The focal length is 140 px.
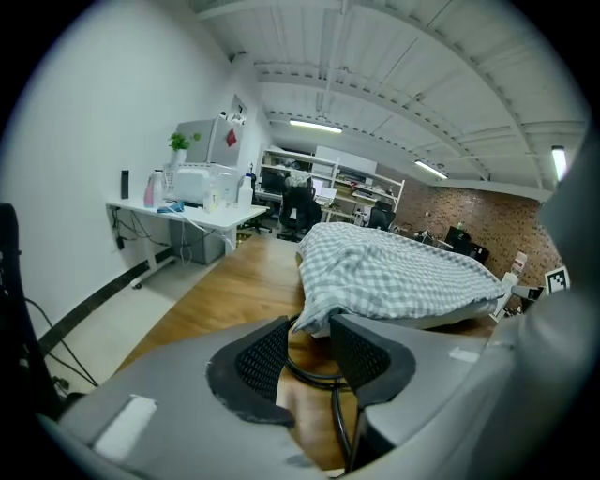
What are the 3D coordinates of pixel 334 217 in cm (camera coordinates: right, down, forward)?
(85.2, -69.9, 378.5)

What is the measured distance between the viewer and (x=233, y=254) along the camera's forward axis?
1.297 ft

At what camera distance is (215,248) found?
1514mm

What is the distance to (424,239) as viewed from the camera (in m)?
2.967

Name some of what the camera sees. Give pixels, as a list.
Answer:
- cable [315, 377]
- pillow [441, 318]

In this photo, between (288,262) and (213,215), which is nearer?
(288,262)

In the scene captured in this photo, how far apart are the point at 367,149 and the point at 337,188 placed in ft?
5.387

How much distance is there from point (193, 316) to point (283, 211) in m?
2.138

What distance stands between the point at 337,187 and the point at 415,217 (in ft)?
11.403

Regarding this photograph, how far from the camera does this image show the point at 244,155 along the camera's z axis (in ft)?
6.870

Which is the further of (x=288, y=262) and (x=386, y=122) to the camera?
(x=386, y=122)

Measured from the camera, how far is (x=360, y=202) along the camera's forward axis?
3403mm

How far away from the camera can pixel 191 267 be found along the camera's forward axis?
1280 mm

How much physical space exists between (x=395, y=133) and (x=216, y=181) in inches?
151.17

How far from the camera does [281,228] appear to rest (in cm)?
287.2

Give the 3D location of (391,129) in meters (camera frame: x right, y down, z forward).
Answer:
(1.973, -2.549, 2.330)

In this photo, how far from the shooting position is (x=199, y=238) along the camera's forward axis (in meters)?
1.272

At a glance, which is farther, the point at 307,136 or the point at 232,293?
the point at 307,136
